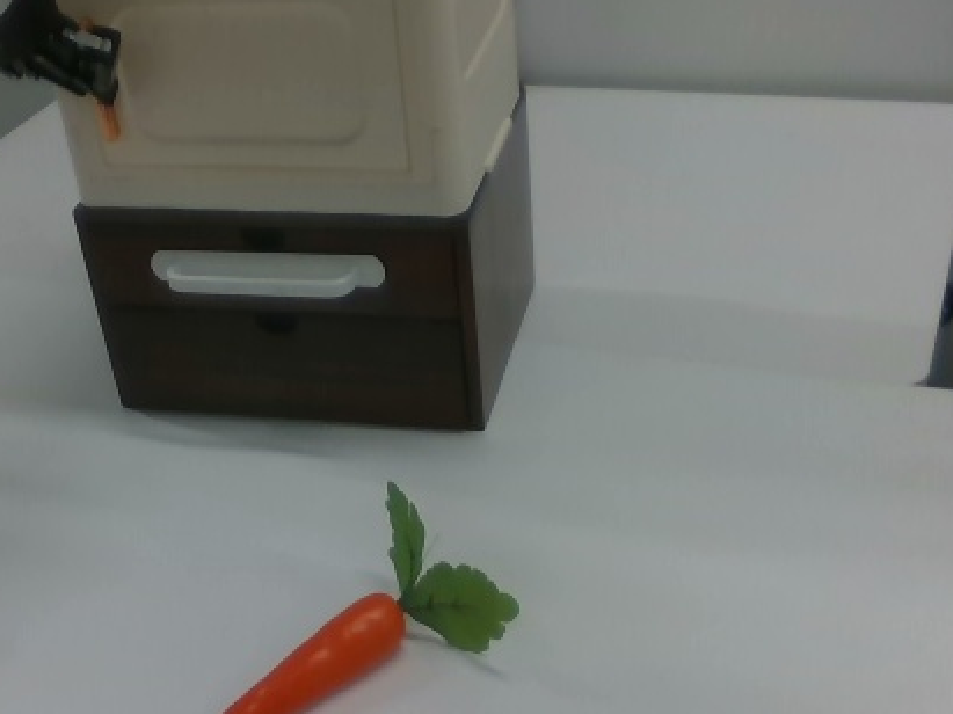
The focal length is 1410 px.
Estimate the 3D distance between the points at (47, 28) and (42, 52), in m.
0.034
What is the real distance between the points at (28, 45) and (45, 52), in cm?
3.6
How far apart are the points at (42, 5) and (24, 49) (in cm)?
3.3
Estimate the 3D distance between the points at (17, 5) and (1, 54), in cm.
4.4
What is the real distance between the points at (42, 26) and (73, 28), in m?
0.033
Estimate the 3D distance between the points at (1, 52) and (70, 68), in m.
0.077
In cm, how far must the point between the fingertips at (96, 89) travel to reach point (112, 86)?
2.5
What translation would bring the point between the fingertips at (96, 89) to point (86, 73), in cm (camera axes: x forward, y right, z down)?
-5.6, 0.2, -0.1
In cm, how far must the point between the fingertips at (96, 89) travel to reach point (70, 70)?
7.5
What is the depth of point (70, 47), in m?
1.018
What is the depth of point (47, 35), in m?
0.999
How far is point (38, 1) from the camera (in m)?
0.980
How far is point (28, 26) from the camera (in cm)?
98.0
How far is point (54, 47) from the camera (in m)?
1.021
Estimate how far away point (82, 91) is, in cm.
113.1
